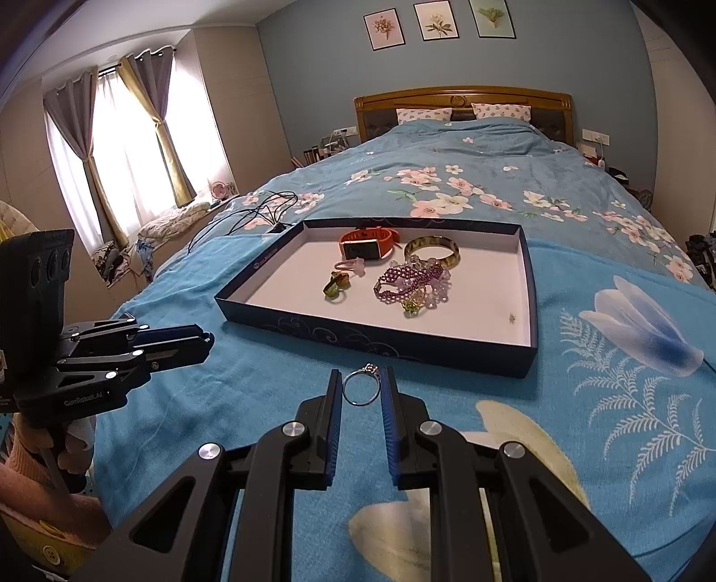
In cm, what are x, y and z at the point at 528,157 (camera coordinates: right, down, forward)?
(77.3, -70.0, 94.5)

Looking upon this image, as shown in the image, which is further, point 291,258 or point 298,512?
point 291,258

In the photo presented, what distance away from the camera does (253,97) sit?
1978 millimetres

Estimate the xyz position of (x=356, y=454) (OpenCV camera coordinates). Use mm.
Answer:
(-2, 87, 151)

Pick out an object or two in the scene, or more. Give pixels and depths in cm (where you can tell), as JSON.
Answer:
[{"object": "silver ring", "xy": [361, 388]}, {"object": "tray", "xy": [372, 334], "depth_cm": 19.2}]

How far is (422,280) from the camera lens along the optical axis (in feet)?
0.827

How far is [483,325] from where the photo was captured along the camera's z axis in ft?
0.676

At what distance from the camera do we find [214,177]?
2.205 meters

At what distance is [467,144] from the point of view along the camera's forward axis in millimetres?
1213

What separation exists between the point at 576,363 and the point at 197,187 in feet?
9.356

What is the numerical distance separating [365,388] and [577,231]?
565mm

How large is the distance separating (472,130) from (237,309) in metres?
1.853

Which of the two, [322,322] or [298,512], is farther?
[322,322]

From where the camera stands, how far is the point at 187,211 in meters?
1.867

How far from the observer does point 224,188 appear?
7.222 feet

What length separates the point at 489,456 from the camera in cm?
7.0

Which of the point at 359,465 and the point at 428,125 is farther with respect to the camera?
the point at 428,125

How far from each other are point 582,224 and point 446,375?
0.590 m
